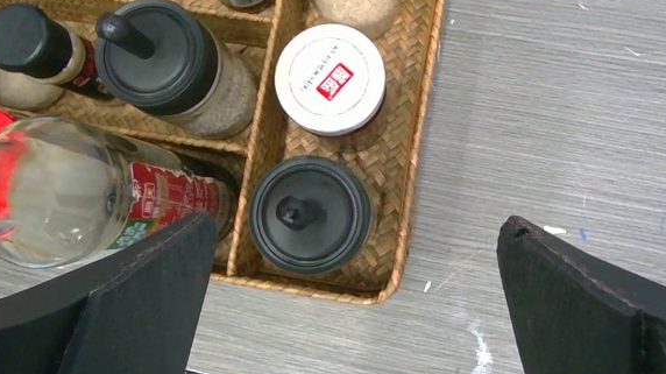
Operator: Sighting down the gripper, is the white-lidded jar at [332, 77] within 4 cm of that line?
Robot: no
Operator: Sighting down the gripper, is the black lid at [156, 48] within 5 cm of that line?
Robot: no
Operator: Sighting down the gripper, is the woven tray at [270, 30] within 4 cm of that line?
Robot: no
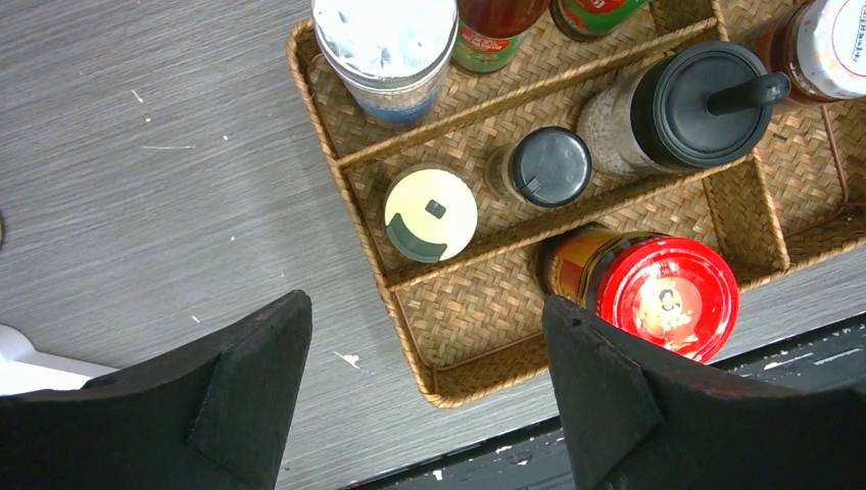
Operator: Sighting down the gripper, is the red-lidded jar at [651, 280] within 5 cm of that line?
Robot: no
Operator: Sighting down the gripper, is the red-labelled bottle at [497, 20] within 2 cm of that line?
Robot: no
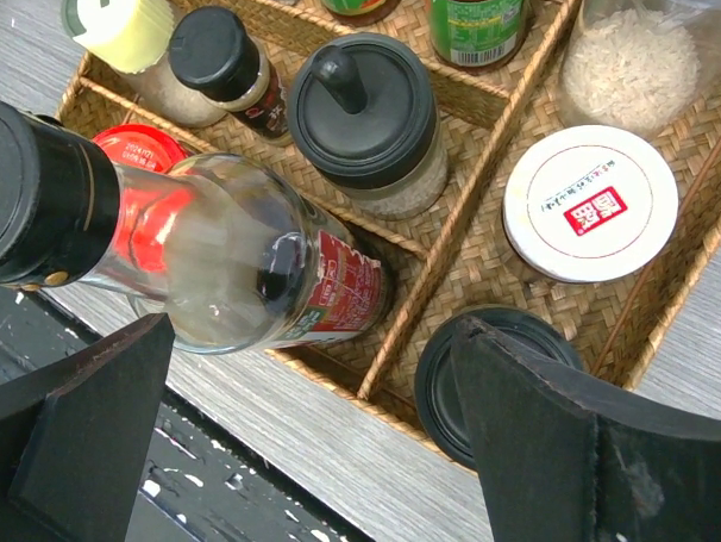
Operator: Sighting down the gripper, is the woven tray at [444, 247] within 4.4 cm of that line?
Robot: no
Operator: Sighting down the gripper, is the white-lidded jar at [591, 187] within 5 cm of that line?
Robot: no
